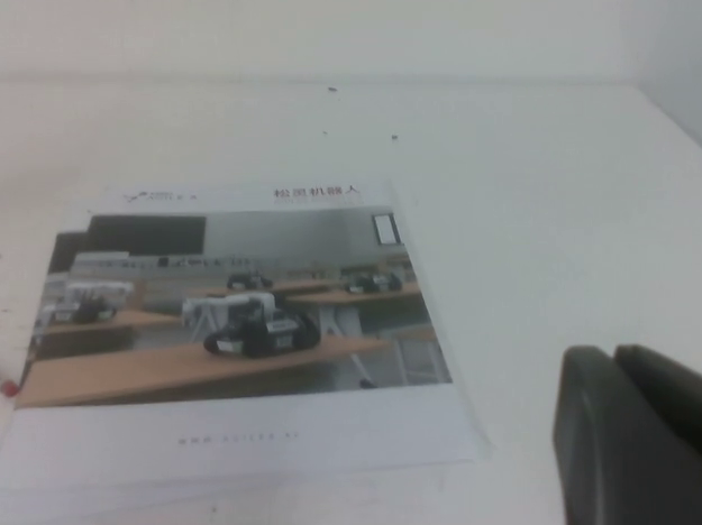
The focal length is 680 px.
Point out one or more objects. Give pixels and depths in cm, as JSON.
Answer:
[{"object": "classroom brochure", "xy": [233, 319], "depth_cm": 39.1}]

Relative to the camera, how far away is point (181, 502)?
28.6cm

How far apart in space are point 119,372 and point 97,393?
17mm

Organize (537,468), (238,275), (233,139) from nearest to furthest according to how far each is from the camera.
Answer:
(537,468) < (238,275) < (233,139)

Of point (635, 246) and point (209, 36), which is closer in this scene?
point (635, 246)

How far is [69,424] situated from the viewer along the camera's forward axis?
322 millimetres

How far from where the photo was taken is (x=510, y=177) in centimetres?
55.4

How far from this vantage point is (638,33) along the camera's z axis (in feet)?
2.34

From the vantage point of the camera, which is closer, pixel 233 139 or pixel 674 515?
pixel 674 515

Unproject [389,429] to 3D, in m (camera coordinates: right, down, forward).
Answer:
(0.018, 0.079, 0.321)

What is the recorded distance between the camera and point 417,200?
0.52 meters

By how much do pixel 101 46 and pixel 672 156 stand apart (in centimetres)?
57.6

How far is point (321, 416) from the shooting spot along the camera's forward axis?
327 mm

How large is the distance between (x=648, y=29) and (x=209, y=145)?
465 mm

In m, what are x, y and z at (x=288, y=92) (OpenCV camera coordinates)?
(-0.067, -0.180, 0.720)

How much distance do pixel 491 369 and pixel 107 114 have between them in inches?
18.76

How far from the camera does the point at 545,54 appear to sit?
2.383 feet

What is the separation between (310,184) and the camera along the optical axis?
54.1 cm
